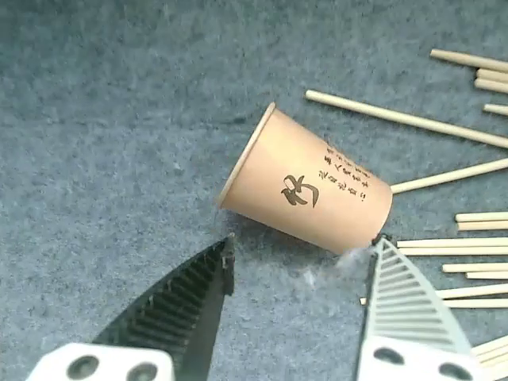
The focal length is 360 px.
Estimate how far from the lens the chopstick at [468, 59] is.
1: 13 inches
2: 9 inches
2
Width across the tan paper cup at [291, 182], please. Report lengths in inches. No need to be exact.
2 inches
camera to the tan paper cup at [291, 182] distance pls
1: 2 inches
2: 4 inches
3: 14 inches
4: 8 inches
4
